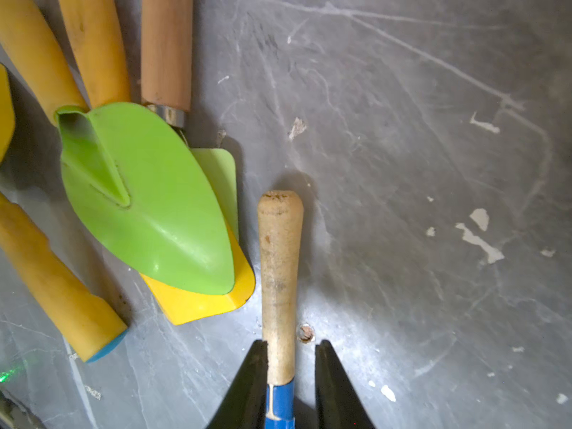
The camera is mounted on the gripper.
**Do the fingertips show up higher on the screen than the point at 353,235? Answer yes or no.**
no

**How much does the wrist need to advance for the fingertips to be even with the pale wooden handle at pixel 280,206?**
37 mm

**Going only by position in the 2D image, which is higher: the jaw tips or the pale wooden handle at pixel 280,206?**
the pale wooden handle at pixel 280,206

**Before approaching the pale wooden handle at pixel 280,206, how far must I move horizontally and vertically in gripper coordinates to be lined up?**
left by 3 mm, up by 42 mm

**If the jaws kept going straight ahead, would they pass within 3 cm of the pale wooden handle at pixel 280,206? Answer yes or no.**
no

